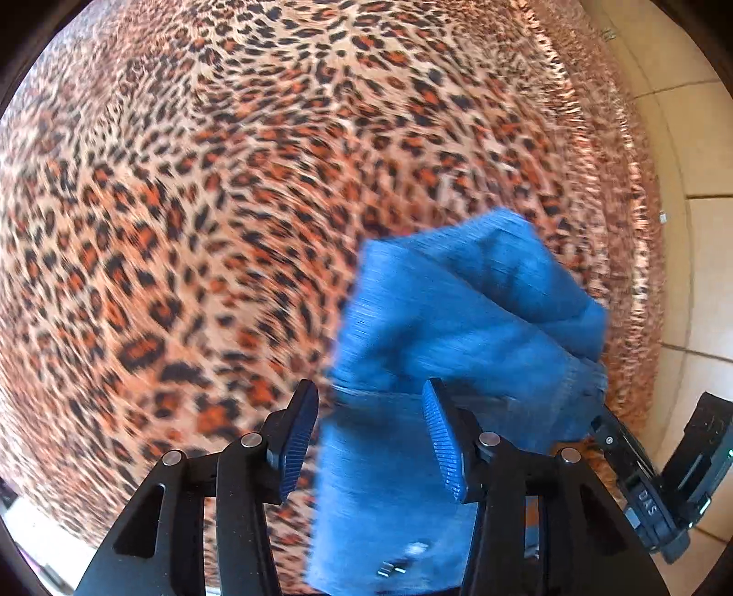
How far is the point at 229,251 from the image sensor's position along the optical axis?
0.393 feet

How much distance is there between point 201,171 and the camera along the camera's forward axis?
0.368 feet

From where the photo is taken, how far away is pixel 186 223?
4.38 inches

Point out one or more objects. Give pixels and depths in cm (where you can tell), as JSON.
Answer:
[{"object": "leopard-print cover", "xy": [206, 184], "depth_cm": 11.4}, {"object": "beige tiled floor", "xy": [706, 184]}]

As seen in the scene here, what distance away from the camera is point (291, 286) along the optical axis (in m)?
0.128

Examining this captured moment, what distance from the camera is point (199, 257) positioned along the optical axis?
115mm

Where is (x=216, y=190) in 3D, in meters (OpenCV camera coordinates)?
(-0.075, -0.059, 0.116)

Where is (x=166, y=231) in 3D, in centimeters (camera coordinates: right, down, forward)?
(-9.6, -3.7, 10.6)

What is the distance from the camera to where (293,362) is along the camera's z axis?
0.425ft

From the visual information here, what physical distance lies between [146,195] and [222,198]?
0.140 ft

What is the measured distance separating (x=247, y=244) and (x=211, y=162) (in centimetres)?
5.1

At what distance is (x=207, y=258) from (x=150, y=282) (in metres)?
0.032

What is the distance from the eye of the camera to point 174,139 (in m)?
0.105

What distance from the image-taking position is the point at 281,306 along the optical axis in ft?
0.416

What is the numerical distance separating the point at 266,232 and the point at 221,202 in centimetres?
3.0
